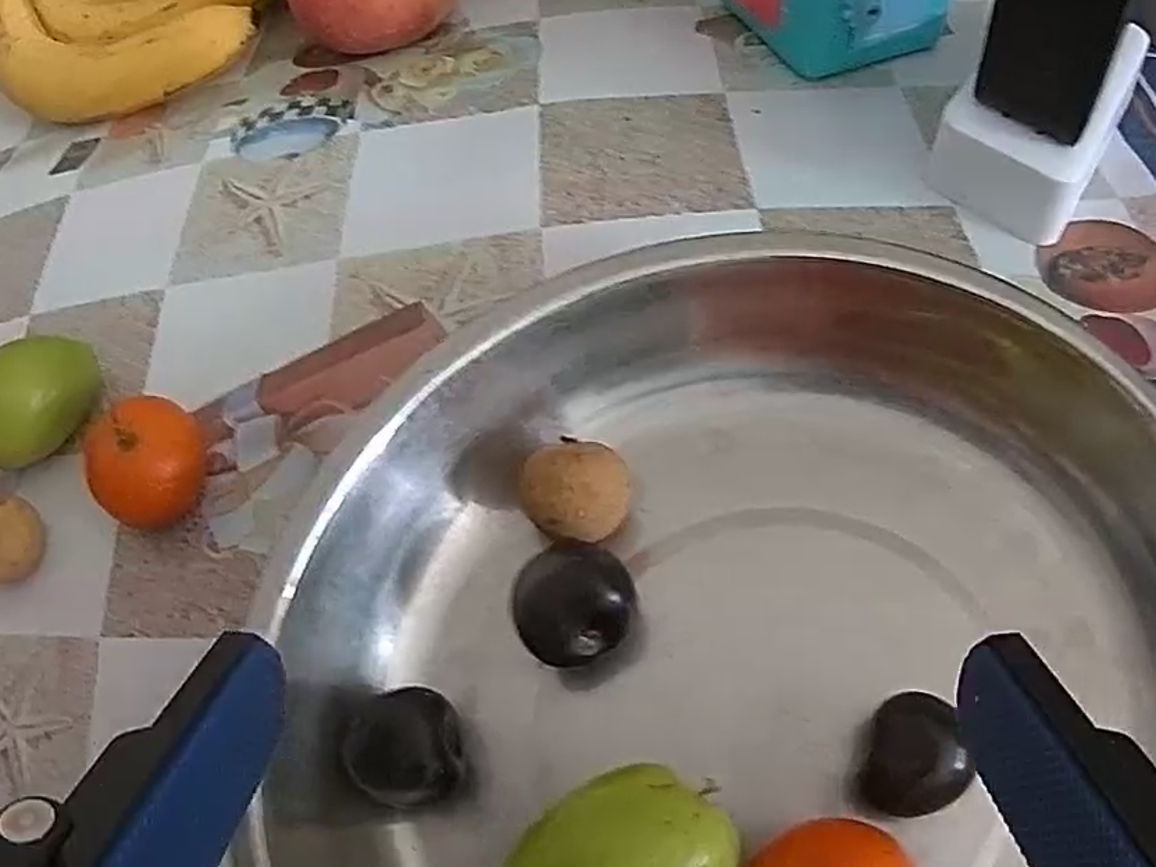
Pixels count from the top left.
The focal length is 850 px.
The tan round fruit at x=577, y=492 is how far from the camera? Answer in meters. It's roughly 0.191 m from the lens.
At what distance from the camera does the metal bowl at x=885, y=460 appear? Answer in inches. Maybe 8.3 in.
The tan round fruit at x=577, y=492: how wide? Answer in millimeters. About 26 mm, judging by the image.
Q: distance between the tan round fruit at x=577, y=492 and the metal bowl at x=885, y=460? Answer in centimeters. Roughly 8.0 cm.
